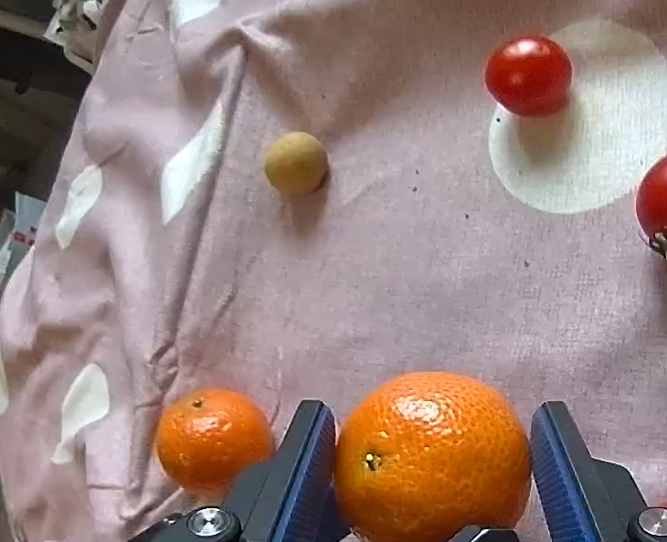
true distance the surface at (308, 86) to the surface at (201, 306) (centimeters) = 11.0
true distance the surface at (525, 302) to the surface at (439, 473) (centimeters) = 7.8
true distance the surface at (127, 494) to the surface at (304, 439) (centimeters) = 15.3
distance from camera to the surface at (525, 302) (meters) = 0.163
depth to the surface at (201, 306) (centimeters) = 23.8
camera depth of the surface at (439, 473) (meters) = 0.101
